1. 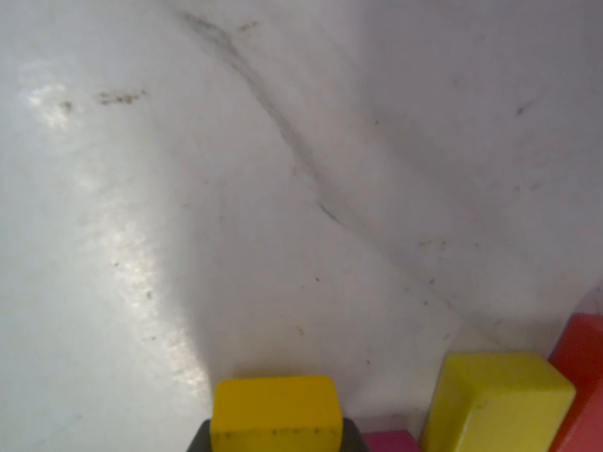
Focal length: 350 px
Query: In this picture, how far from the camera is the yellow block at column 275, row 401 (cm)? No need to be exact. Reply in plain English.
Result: Looking through the camera, the yellow block at column 275, row 401 is about 8 cm away.
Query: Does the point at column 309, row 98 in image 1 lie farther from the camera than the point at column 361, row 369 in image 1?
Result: no
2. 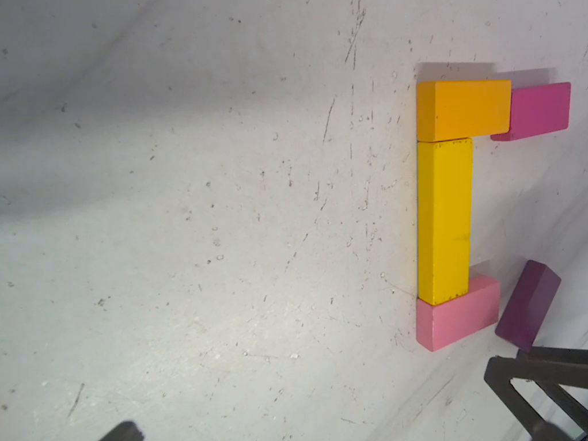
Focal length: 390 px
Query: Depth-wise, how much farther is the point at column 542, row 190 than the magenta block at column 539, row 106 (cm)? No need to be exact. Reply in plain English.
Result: The depth gap between the magenta block at column 539, row 106 and the farther point at column 542, row 190 is 4 cm.
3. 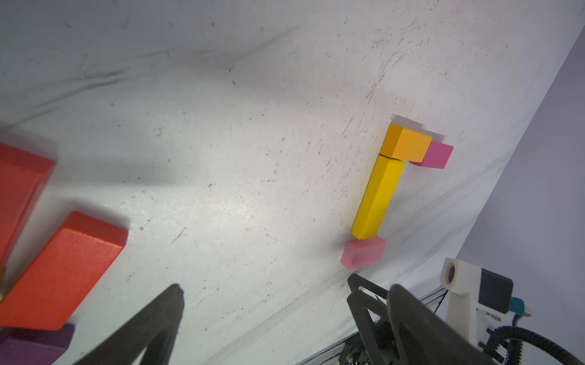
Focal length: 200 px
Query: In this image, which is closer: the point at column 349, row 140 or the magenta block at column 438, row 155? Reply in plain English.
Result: Weighing the point at column 349, row 140 against the magenta block at column 438, row 155 for camera distance, the nearer is the point at column 349, row 140.
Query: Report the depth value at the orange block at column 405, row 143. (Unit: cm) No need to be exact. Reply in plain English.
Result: The distance from the camera to the orange block at column 405, row 143 is 21 cm.
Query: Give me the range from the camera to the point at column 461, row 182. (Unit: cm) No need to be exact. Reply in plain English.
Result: The z-distance from the camera to the point at column 461, row 182 is 35 cm.
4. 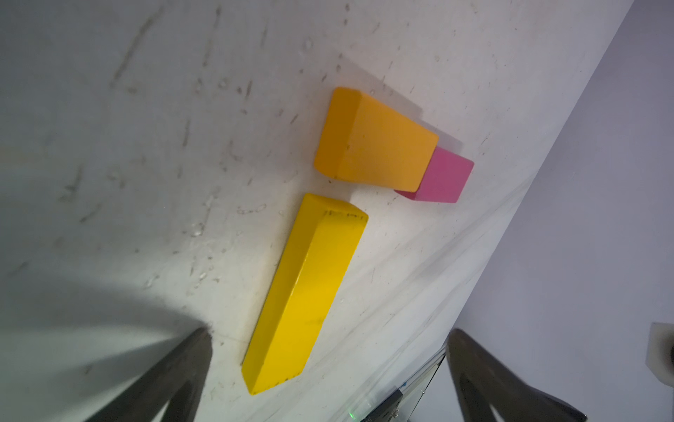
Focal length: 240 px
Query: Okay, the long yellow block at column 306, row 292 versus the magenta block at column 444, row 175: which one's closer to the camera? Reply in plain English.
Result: Of the long yellow block at column 306, row 292 and the magenta block at column 444, row 175, the one in front from the camera's view is the long yellow block.
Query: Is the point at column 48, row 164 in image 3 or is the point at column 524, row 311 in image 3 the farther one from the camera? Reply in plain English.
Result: Between the point at column 524, row 311 in image 3 and the point at column 48, row 164 in image 3, the one that lies farther from the camera is the point at column 524, row 311 in image 3.
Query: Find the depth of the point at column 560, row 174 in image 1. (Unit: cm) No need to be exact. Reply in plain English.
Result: The point at column 560, row 174 in image 1 is at a depth of 9 cm.
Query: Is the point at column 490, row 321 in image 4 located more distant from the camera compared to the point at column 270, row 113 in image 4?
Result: yes
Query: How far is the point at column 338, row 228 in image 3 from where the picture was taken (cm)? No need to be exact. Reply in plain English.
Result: The distance from the camera to the point at column 338, row 228 in image 3 is 23 cm.
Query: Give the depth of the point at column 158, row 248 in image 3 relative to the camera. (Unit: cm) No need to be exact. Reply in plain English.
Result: Relative to the camera, the point at column 158, row 248 in image 3 sits at a depth of 14 cm.
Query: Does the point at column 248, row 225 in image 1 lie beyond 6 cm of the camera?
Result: yes
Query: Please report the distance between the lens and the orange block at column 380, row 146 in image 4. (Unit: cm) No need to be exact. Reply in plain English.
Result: The camera is separated from the orange block at column 380, row 146 in image 4 by 9 cm.
